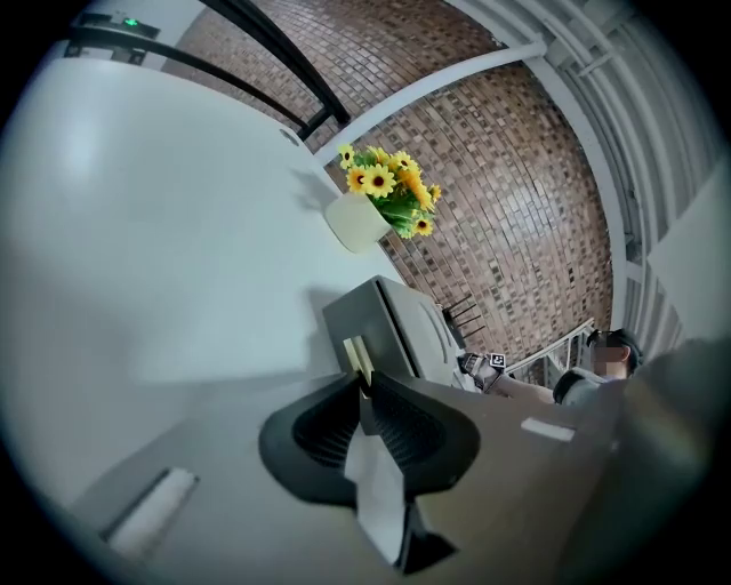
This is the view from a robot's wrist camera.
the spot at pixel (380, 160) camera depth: 21.7 cm.
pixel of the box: (394, 325)
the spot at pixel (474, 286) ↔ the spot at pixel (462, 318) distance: 26.7 cm.
